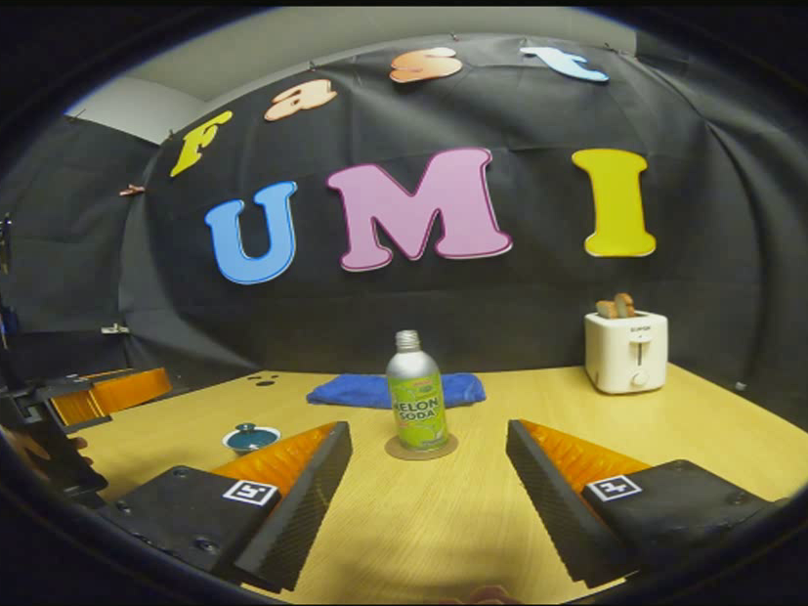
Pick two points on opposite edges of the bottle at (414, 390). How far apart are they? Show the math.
Real size ≈ 6.2 cm
Opposite edges: (391, 395), (442, 386)
Size in pixels = √((442 - 391)² + (395 - 386)²) = 52 px
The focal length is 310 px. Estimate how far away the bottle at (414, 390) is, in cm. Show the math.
Depth = focal length · real size / size in pixels = 310 · 6.2 / 52 = 37.0 cm
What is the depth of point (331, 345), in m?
0.74
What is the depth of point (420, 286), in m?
0.65
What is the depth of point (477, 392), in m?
0.56
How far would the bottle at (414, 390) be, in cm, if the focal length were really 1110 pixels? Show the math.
Depth = focal length · real size / size in pixels = 1110 · 6.2 / 52 = 132.3 cm
